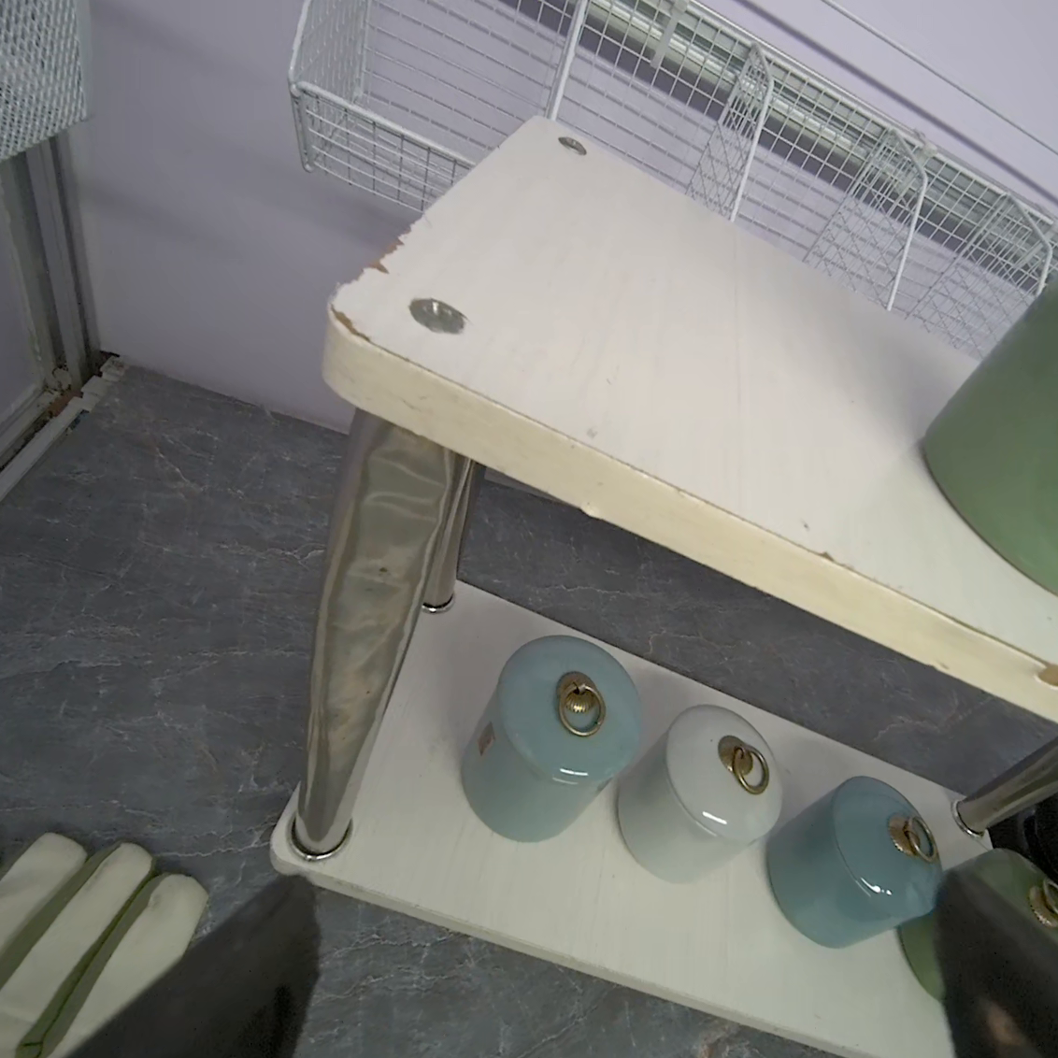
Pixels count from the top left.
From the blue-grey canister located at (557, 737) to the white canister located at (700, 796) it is 85 mm.
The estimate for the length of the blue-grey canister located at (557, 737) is 110 mm.
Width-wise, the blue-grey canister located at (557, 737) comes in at 70 mm.
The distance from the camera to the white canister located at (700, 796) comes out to 333 mm.
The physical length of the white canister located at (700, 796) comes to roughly 100 mm.
